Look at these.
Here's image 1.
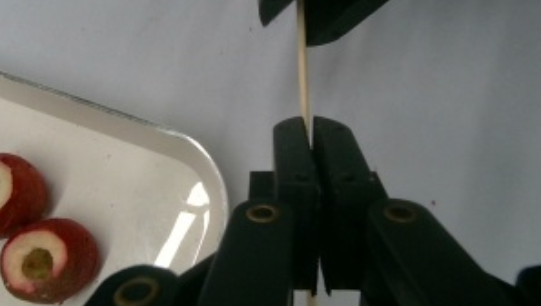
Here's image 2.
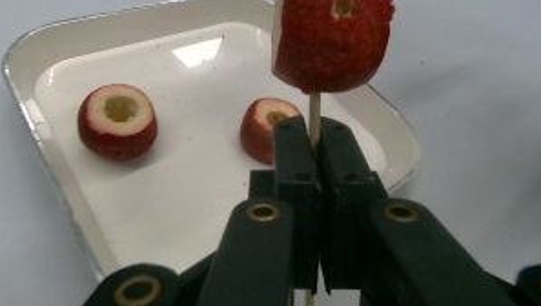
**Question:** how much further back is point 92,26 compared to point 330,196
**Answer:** It's 11.2 centimetres deeper.

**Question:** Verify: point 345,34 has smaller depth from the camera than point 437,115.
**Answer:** Yep.

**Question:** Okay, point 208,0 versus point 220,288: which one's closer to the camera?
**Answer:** Point 220,288, it seems.

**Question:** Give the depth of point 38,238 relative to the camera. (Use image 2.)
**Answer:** It's about 14.1 centimetres away.

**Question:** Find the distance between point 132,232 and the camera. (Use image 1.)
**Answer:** It's roughly 15.3 centimetres from the lens.

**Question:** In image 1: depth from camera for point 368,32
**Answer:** The camera is 16.7 centimetres from point 368,32.

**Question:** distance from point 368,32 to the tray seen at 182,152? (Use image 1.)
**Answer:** Straight line: 9.3 centimetres.

